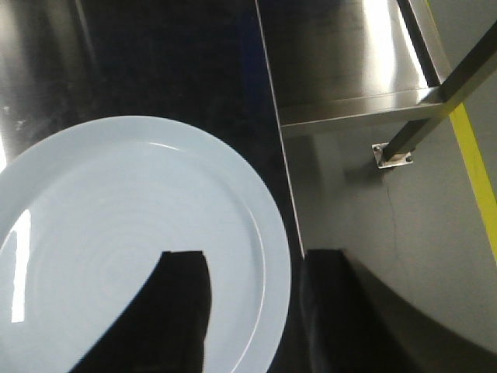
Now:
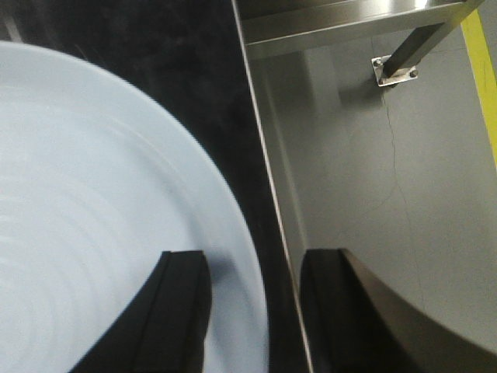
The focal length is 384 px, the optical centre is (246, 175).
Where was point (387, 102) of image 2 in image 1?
[386, 182]
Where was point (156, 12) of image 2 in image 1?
[232, 106]
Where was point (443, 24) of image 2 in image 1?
[431, 118]
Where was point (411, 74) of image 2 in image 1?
[407, 159]
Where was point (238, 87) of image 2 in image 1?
[275, 147]
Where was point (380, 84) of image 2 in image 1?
[380, 166]
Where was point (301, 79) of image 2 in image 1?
[310, 159]
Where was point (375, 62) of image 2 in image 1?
[375, 148]
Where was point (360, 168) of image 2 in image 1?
[363, 240]
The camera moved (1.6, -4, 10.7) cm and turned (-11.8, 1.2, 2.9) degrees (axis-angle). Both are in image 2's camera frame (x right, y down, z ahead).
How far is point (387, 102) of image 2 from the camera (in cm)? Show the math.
Same point in image 1: (386, 182)
Lens distortion: small
With the camera's turn undone = (386, 182) rotated by (11.8, -1.2, -2.9) degrees = (378, 95)
Disparity in x = 378 - 387 = -9 px, too small to triangulate
Depth: about 100.0 cm
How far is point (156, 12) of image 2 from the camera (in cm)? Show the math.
Same point in image 1: (232, 106)
Lens distortion: small
With the camera's turn undone = (232, 106) rotated by (11.8, -1.2, -2.9) degrees = (217, 21)
Disparity in x = 217 - 156 = 61 px
Pixels from centre = 217 - 246 = -29 px
Depth = (focal length * move right - pixels from centre * move ahead) / disparity = (384 * 1.6 - (-29) * 10.7) / 61 = (614.4 - (-310.3)) / 61 = 924.7 / 61 = 15.2 cm
